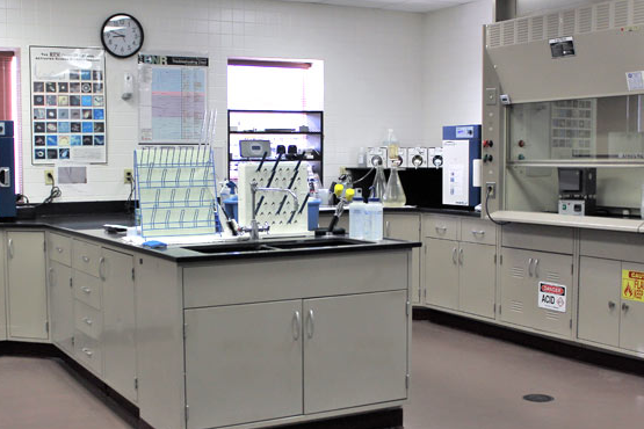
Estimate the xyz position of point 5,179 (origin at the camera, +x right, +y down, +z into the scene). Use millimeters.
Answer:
(-2155, -241, 5550)

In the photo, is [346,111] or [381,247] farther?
[346,111]

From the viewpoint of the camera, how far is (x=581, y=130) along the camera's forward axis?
556cm

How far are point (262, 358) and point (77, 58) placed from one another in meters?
3.73

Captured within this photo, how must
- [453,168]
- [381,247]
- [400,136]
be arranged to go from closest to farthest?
[381,247]
[453,168]
[400,136]

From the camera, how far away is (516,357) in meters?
5.51

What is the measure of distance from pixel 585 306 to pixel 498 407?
1265 mm

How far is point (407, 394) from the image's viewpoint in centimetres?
401

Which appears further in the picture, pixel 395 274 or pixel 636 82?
pixel 636 82

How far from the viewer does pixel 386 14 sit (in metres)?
7.77

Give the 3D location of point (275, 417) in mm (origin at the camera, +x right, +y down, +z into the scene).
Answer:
(-206, 905, 3658)

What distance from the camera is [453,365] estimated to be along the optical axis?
5.26 meters

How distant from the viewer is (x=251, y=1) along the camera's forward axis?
7.12 m

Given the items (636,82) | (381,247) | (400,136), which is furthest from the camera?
(400,136)

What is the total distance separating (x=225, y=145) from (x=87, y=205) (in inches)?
50.9

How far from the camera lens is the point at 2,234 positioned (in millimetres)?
5475

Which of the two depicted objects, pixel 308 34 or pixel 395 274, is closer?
pixel 395 274

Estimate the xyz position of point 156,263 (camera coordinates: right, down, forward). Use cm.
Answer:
(-74, 22, 365)

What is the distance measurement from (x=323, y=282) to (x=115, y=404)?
1470 millimetres

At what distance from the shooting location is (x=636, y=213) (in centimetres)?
528

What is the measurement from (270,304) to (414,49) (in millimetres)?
4857

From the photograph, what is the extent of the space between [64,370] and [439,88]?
4353 millimetres

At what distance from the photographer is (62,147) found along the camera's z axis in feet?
21.0
